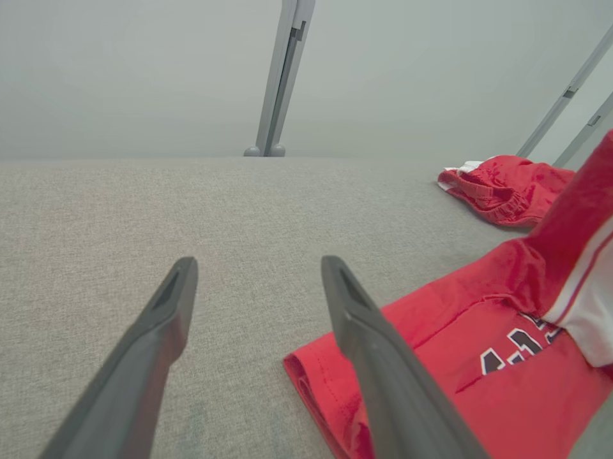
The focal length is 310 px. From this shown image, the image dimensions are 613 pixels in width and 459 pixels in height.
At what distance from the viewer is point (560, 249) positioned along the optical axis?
0.318m

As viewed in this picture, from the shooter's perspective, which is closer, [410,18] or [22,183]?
[22,183]

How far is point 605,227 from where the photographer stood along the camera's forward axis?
28.3cm

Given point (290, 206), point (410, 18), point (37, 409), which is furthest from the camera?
point (410, 18)

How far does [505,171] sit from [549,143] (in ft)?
2.965

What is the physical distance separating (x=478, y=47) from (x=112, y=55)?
849 millimetres

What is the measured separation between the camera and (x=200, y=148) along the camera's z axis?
2.302 feet

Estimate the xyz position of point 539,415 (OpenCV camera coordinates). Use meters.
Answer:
(0.169, 0.136, 0.245)

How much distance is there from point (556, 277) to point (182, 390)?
1.123 feet

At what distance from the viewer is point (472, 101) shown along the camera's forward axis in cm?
95.1

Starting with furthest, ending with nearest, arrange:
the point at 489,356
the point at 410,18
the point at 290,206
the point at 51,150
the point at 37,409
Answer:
the point at 410,18
the point at 51,150
the point at 290,206
the point at 489,356
the point at 37,409

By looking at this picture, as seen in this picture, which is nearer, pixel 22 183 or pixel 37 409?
pixel 37 409

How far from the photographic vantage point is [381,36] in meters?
0.700

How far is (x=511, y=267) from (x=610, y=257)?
0.073 m

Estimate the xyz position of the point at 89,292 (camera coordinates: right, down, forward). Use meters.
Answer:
(-0.158, 0.047, 0.212)

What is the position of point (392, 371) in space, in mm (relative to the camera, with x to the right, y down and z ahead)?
(17, 29, 68)

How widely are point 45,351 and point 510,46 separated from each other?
1.121 meters

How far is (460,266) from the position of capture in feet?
1.174

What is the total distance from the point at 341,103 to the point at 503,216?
1.573 ft

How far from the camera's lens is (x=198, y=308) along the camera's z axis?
8.95 inches

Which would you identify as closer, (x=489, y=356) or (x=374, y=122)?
(x=489, y=356)

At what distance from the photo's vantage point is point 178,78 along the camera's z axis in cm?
57.3

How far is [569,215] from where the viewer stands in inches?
12.10
